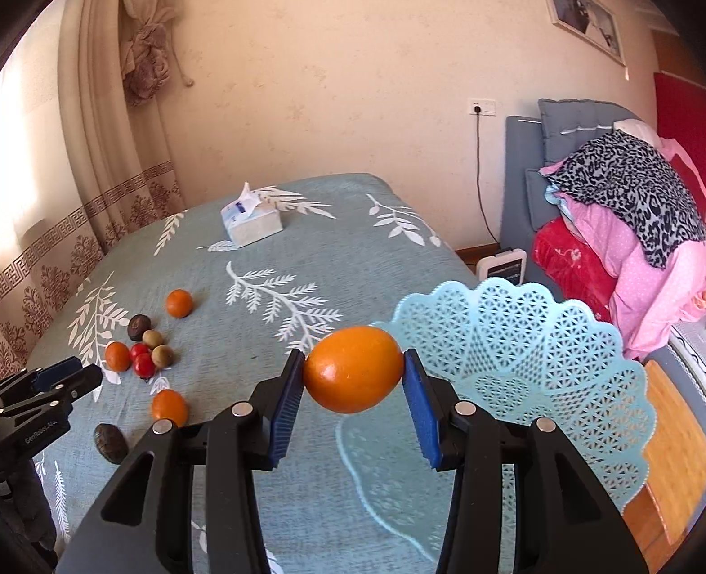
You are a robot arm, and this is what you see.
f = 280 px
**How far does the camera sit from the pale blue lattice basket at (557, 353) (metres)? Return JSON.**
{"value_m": 0.176}

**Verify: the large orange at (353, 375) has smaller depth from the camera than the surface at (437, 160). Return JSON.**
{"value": true}

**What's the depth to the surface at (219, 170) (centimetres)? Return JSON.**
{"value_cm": 109.5}

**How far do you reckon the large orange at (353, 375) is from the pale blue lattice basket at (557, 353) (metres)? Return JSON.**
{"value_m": 0.185}

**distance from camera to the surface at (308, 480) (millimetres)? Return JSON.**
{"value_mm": 159}

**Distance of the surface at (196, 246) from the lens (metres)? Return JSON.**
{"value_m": 0.483}

